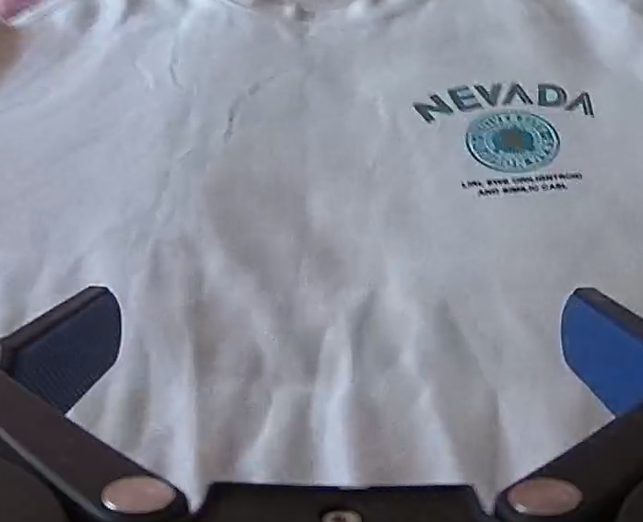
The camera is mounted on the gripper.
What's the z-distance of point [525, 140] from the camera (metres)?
The distance from the camera to point [525, 140] is 0.317m.
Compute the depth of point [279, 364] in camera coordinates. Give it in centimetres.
The estimated depth of point [279, 364] from the camera is 25.3cm.
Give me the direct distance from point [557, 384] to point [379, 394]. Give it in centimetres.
The straight-line distance between point [557, 384] and point [379, 394] is 6.4cm.
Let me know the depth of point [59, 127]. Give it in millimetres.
Point [59, 127] has a depth from the camera of 357mm.
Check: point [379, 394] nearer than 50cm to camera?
Yes.
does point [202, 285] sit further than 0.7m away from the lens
No.
